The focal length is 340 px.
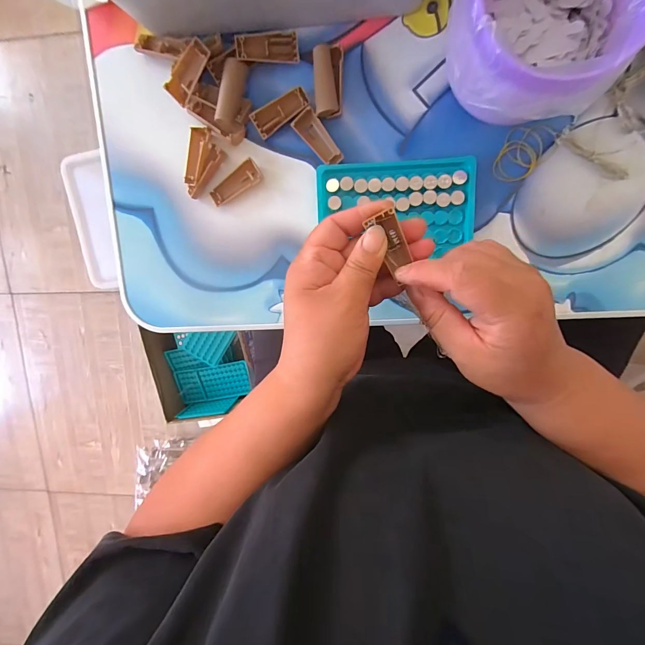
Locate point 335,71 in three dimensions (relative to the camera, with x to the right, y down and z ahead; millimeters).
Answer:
(11, -201, 271)

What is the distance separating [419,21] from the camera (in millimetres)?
273

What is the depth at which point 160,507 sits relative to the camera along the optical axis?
10.15 inches

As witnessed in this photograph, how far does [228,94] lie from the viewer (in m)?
0.279

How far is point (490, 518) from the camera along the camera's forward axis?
0.181 metres

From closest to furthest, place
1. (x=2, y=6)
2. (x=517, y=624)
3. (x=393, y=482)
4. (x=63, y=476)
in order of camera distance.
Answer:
(x=517, y=624) → (x=393, y=482) → (x=2, y=6) → (x=63, y=476)

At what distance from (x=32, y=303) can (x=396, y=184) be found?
1.070 m

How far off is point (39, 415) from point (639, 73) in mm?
1362

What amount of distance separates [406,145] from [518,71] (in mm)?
101

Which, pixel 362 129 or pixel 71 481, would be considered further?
pixel 71 481

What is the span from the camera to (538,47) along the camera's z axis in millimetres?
227

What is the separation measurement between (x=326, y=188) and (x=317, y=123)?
53mm

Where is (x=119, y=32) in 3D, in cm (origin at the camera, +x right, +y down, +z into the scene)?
(-18.2, -26.0, 30.4)

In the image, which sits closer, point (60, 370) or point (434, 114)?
point (434, 114)

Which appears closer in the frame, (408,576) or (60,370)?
(408,576)

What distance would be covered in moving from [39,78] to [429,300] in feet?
3.710

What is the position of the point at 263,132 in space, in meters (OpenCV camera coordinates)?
(-0.051, -0.162, 0.288)

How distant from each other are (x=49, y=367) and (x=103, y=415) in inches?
7.76

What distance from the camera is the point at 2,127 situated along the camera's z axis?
2.717ft

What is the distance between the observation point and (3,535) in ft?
3.805

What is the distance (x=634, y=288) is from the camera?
0.944 ft

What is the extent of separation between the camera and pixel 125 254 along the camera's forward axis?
1.072ft

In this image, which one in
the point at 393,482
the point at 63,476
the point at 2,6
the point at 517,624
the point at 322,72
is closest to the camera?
the point at 517,624
